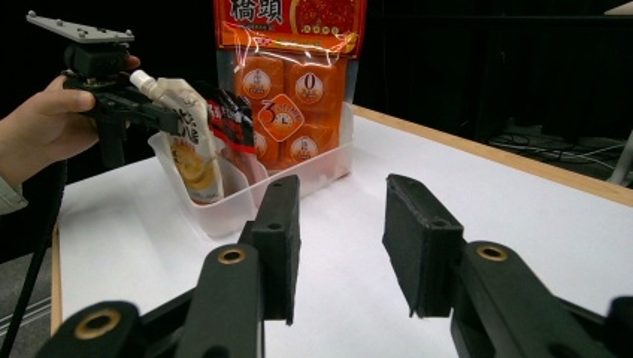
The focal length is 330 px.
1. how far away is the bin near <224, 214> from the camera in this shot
Roughly 13.6in.
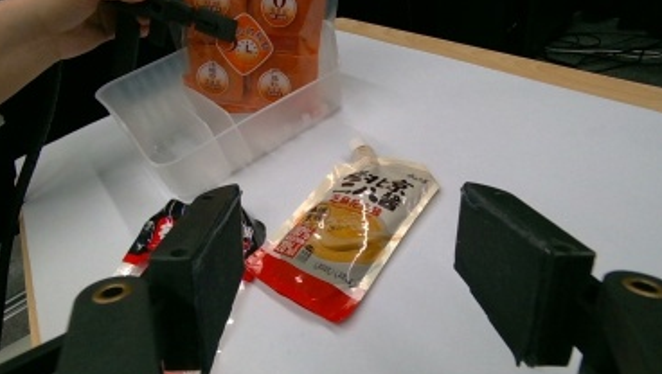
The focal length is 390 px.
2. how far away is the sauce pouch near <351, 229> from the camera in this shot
Roughly 11.4in.
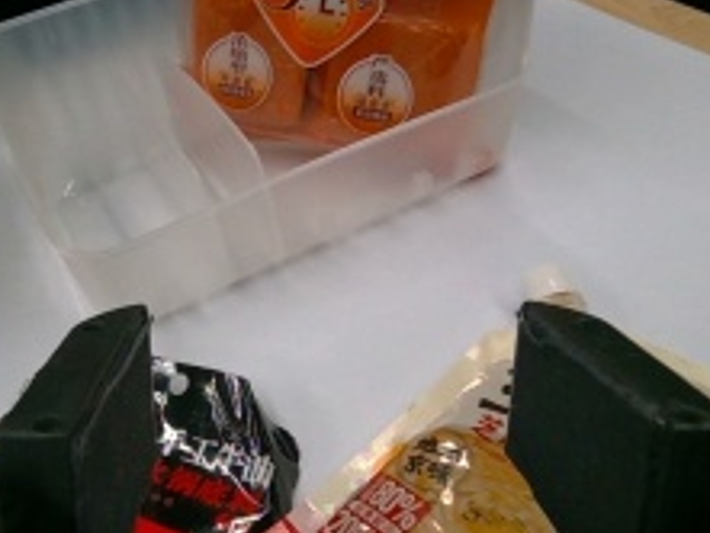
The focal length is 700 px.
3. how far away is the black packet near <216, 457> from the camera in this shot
Roughly 8.9in.
